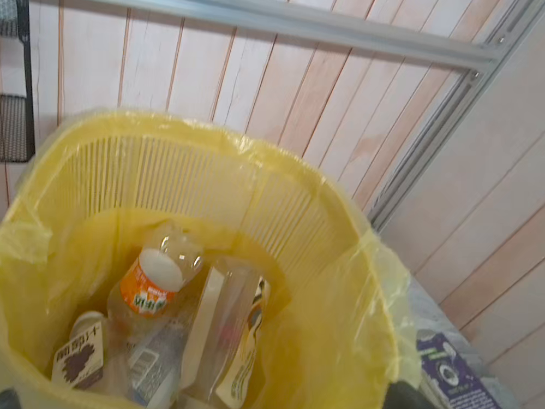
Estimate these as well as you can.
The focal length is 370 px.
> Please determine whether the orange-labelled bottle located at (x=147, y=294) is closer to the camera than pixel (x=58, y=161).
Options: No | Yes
No
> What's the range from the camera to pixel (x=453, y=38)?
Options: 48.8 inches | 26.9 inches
26.9 inches
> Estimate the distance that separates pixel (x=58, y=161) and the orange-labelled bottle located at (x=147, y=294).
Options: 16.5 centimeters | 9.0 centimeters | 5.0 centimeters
16.5 centimeters
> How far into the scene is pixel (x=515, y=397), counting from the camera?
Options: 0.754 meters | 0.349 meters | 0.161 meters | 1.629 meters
0.754 meters
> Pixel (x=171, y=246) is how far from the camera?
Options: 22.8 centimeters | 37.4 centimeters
37.4 centimeters
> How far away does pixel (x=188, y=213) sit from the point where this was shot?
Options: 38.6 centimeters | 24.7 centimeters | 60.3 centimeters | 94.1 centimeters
38.6 centimeters
